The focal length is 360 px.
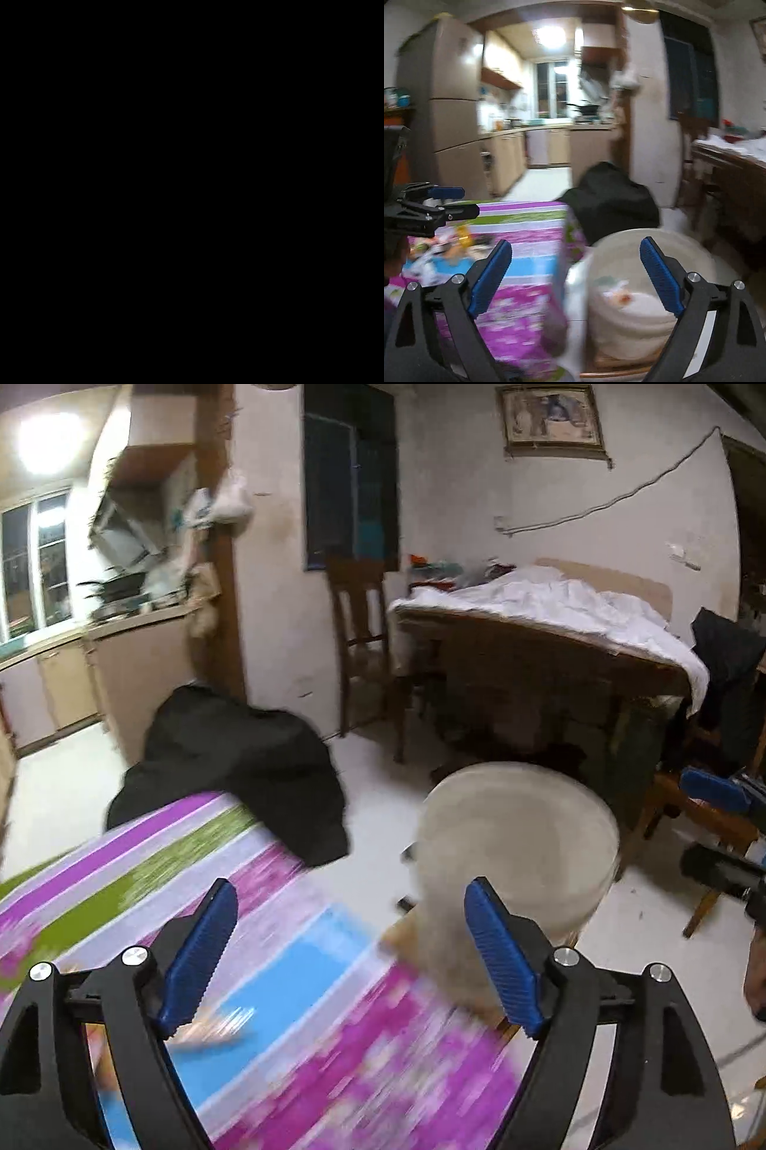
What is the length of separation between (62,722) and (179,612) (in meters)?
1.812

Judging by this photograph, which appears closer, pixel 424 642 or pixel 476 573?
pixel 424 642

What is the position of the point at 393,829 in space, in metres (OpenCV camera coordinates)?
(0.038, 0.227, 1.290)

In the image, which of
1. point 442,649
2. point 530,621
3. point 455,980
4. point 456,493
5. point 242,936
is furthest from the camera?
point 456,493

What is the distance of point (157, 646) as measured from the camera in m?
1.316

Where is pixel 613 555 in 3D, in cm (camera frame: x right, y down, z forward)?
(117.6, -106.8, 130.5)

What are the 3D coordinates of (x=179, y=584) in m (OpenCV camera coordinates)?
(-1.080, -1.023, 1.566)

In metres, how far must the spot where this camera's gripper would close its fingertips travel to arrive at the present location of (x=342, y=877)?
1.007

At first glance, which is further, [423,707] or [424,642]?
[423,707]

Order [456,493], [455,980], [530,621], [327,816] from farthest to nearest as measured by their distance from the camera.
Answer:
[456,493], [327,816], [530,621], [455,980]

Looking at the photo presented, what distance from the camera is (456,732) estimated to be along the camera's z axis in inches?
75.21

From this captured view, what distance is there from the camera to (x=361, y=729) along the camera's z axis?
6.673 ft

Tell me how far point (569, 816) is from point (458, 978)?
0.832 ft

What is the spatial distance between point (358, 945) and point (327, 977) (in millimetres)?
46

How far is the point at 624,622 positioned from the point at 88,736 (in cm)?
321.9

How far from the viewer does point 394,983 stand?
0.275 metres

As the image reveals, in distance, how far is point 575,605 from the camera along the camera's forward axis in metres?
1.014

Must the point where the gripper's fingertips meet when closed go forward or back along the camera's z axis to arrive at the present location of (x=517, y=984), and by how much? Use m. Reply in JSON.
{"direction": "back", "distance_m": 0.057}

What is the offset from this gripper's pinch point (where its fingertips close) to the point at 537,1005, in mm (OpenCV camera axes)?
(46, 8, -68)

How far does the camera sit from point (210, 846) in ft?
1.370

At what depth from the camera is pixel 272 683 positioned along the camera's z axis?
61.29 inches

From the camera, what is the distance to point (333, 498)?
1455 mm

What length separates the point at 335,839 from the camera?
120.5 centimetres

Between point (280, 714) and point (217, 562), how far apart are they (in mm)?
720

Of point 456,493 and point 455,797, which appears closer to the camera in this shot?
point 455,797

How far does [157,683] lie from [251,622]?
51.9cm

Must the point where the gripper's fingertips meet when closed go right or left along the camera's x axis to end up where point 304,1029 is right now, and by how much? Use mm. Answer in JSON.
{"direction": "left", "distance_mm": 48}
